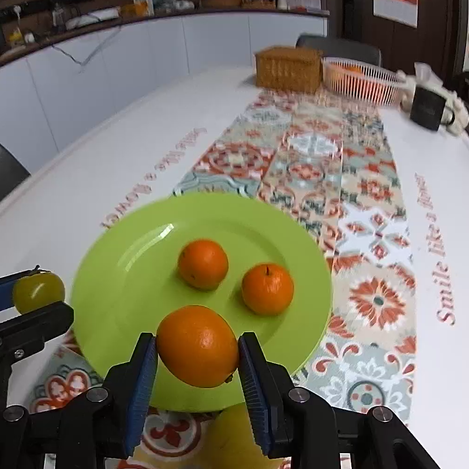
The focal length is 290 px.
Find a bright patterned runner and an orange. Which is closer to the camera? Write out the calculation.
Bright patterned runner: at (316, 157), depth ≈ 38.0 cm
Orange: at (196, 345), depth ≈ 10.5 cm
Comparison: 10.5 < 38.0
Answer: orange
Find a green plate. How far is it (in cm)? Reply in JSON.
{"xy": [126, 284], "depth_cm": 25.5}
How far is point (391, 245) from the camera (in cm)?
26.0
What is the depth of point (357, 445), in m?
0.060
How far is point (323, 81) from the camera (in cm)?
63.3
